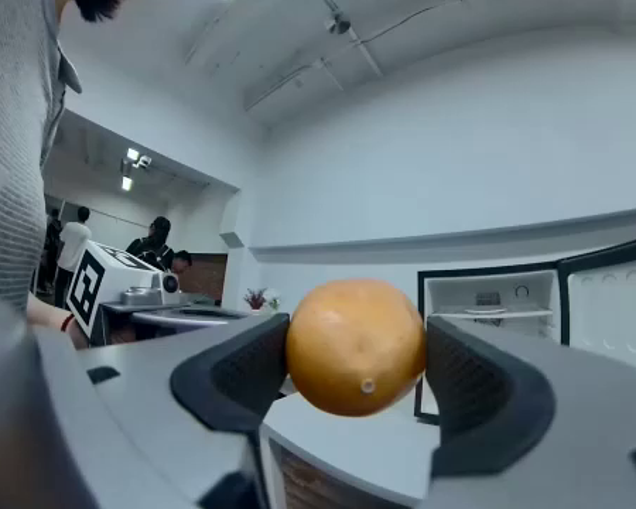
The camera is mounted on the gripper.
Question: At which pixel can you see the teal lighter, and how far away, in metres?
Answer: There isn't a teal lighter in this view.

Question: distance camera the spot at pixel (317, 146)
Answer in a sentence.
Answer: The camera sees the spot at pixel (317, 146) at a depth of 2.02 meters.

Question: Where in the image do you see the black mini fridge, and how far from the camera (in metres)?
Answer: (491, 313), 0.50 meters

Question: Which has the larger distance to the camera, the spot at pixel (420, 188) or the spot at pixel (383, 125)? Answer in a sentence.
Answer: Between the spot at pixel (420, 188) and the spot at pixel (383, 125), the one lying at greater depth is the spot at pixel (383, 125).

